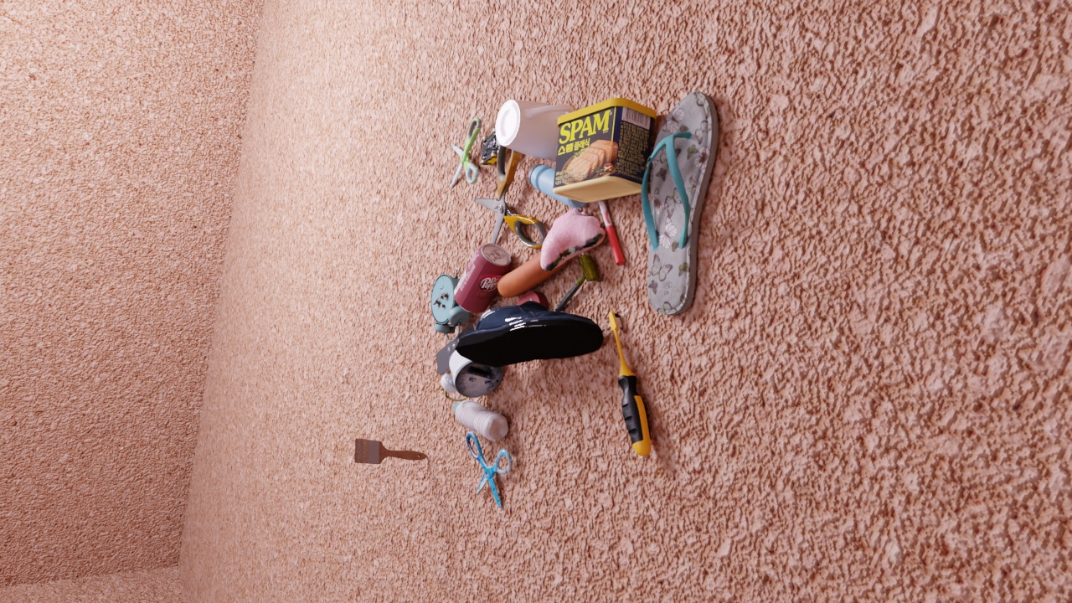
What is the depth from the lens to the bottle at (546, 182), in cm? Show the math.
Edges: (529, 171), (585, 204)
Physical span across the line of sight ≈ 9.5 cm
Span in the image = √((585 − 529)² + (204 − 171)²) = 65 px
Focal length ≈ 770 px
Depth = focal length × physical span ÷ span in the image = 770 × 9.5 ÷ 65 = 112.5 cm
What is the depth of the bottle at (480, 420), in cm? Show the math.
Edges: (453, 406), (507, 432)
Physical span across the line of sight ≈ 10.0 cm
Span in the image = √((507 − 453)² + (432 − 406)²) = 60 px
Depth = focal length × physical span ÷ span in the image = 770 × 10.0 ÷ 60 = 128.3 cm
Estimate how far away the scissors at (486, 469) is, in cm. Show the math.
Edges: (469, 431), (500, 508)
Physical span across the line of sight ≈ 13.4 cm
Span in the image = √((500 − 469)² + (508 − 431)²) = 83 px
Depth = focal length × physical span ÷ span in the image = 770 × 13.4 ÷ 83 = 124.3 cm
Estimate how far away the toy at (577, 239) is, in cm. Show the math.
Edges: (540, 265), (605, 231)
Physical span across the line of sight ≈ 10.2 cm
Span in the image = √((605 − 540)² + (265 − 231)²) = 73 px
Depth = focal length × physical span ÷ span in the image = 770 × 10.2 ÷ 73 = 107.6 cm
